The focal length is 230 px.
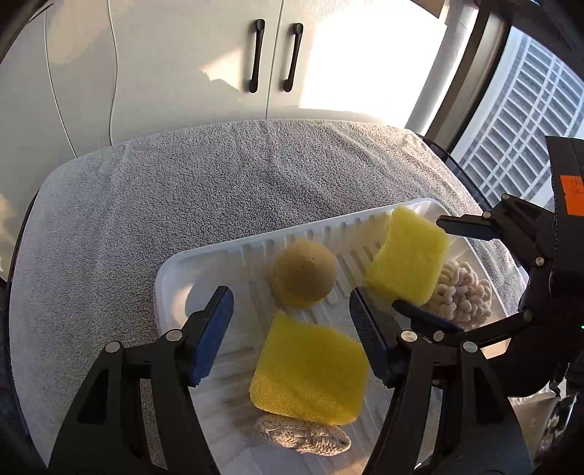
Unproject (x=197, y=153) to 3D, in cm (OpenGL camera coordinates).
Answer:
(-10.7, 9.4, -23.5)

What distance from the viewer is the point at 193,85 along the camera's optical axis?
0.27 m

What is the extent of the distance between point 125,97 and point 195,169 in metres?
0.21

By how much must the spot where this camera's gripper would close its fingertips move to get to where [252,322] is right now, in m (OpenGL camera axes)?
(-0.025, -0.025, -0.012)

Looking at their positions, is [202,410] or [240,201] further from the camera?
[240,201]

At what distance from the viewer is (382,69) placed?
345 mm

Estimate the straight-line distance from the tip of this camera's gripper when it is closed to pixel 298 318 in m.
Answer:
0.03

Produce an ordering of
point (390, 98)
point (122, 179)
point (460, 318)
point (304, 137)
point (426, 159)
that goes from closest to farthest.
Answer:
point (460, 318) → point (122, 179) → point (304, 137) → point (426, 159) → point (390, 98)

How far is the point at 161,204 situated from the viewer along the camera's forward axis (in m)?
0.19

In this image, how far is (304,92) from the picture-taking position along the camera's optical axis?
1.165 ft

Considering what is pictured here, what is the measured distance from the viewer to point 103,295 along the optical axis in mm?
127

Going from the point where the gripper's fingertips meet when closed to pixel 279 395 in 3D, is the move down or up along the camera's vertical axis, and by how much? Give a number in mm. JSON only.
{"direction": "down", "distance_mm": 50}

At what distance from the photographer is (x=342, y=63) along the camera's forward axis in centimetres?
31.9

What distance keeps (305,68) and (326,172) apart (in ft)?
0.75

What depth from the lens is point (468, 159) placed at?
1.981 feet

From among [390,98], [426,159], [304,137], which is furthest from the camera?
[390,98]

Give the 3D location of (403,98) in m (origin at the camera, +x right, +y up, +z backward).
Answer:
(0.276, 0.329, -0.426)

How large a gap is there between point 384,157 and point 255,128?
0.19 metres

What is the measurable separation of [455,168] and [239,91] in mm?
440

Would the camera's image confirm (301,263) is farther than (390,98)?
No

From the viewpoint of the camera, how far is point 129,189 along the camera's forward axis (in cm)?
19.1

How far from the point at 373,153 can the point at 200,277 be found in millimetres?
277

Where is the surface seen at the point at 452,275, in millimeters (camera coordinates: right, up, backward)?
(134, -34, -149)

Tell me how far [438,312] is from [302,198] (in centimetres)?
16.2

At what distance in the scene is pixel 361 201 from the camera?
229mm

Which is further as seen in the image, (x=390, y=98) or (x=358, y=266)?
(x=390, y=98)

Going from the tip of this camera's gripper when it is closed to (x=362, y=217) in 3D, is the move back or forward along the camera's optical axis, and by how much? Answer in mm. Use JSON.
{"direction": "forward", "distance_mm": 43}
